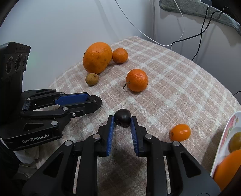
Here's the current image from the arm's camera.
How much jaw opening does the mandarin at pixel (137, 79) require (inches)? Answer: 1.4 inches
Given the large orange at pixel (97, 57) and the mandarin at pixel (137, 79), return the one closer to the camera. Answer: the mandarin
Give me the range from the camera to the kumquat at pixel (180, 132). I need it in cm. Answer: 8.8 centimeters
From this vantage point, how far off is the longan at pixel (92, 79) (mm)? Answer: 174 millimeters
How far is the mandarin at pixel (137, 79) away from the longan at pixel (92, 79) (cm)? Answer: 9.0 centimeters
